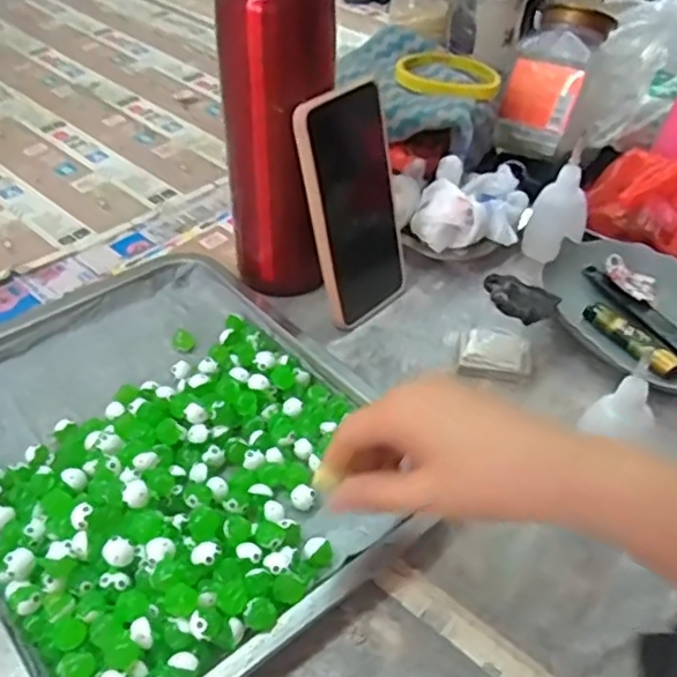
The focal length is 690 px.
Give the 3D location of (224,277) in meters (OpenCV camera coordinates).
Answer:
(-0.087, -0.046, 0.532)

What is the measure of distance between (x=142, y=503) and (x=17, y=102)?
1.965 ft

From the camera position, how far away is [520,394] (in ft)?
1.578

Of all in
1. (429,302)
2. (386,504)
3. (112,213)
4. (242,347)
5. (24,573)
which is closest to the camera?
(386,504)

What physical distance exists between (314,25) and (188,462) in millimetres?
281

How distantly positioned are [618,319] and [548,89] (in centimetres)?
25.6

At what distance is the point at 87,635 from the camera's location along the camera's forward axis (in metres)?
0.320

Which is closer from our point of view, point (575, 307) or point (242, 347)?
point (242, 347)

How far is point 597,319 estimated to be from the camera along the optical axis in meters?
0.526

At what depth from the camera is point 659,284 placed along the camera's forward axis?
54.0 centimetres

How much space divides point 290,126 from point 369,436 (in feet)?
0.769

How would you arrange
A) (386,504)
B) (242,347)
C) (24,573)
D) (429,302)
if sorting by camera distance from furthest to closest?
(429,302) > (242,347) > (24,573) > (386,504)

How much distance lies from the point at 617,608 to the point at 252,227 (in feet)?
1.158

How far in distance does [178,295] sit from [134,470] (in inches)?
7.35

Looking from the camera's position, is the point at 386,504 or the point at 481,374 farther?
the point at 481,374

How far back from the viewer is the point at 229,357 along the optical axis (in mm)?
476

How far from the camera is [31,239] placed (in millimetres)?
598

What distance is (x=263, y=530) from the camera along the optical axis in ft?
1.207

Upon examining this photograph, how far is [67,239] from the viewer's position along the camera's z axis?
0.601m

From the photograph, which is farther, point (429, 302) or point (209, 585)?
point (429, 302)

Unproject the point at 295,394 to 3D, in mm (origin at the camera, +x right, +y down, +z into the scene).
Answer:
(-29, 38, 458)

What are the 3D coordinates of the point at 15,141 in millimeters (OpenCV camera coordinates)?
(-334, -202, 721)

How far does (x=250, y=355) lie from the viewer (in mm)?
472
